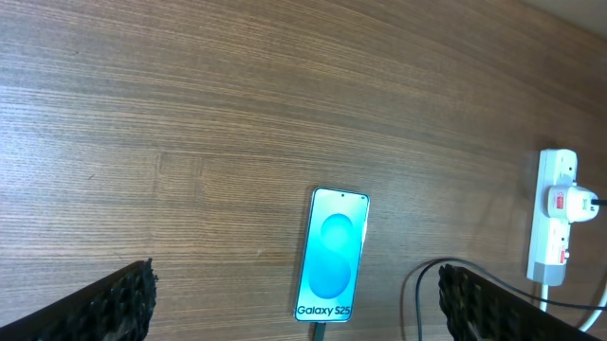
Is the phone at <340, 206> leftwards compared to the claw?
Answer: No
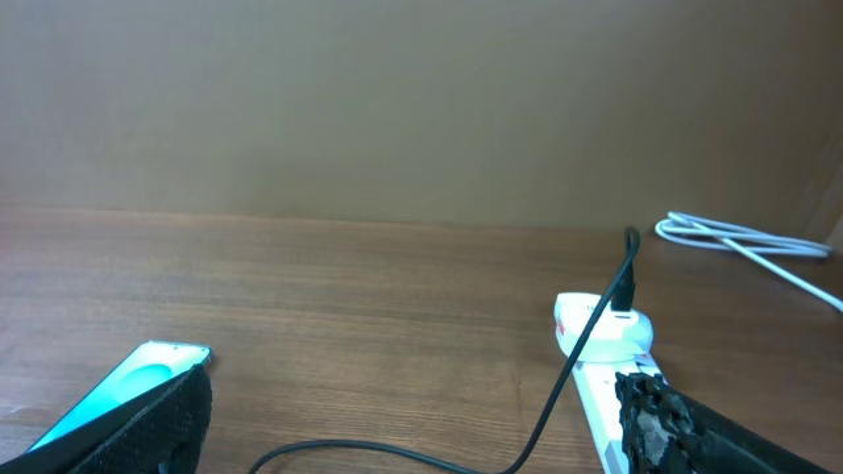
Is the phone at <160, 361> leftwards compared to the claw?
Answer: Yes
